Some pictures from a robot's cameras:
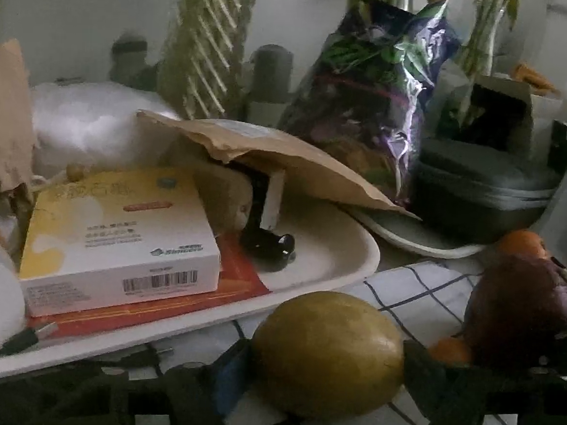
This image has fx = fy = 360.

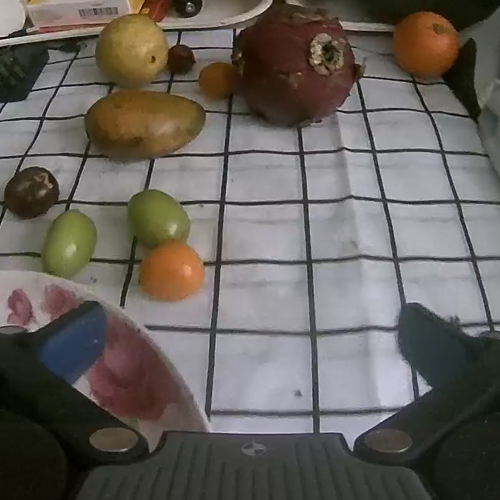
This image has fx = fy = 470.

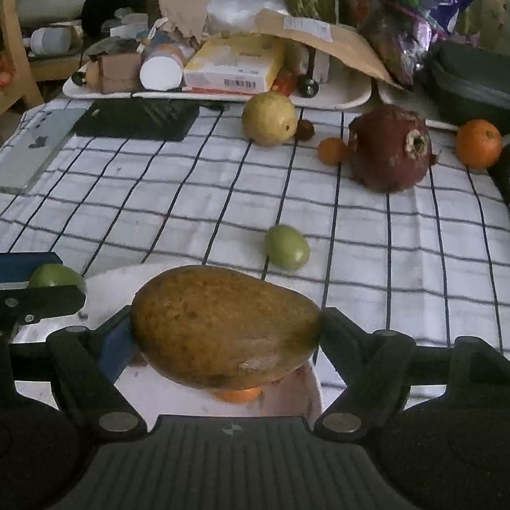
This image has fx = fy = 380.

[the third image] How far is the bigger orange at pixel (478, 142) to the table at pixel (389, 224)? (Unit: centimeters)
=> 13.5
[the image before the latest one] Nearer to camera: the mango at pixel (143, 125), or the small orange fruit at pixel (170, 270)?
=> small orange fruit
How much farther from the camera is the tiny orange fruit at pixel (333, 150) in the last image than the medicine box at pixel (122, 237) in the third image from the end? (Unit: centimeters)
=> 17.6
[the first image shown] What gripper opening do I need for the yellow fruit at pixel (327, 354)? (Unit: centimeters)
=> 5.6
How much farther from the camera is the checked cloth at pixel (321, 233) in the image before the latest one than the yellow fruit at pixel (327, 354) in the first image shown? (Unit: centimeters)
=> 12.1
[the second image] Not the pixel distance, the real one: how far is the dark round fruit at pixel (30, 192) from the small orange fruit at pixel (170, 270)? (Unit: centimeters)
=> 10.4
